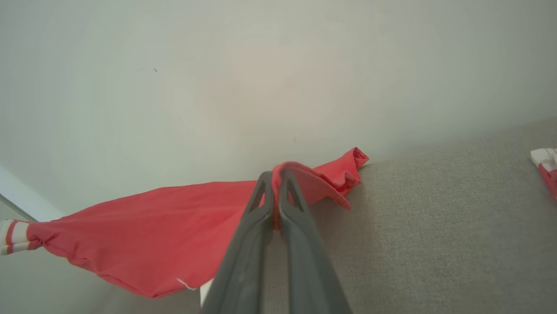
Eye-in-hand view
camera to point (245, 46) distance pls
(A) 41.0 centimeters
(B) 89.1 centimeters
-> A
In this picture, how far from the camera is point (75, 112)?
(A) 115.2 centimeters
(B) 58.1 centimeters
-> B
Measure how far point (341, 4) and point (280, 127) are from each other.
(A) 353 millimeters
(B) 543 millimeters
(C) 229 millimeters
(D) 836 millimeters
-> C
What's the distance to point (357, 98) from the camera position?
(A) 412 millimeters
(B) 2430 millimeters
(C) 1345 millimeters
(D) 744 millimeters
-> A
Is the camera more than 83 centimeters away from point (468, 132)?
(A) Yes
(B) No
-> B
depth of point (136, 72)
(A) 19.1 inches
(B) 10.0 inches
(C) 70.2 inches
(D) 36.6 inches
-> A
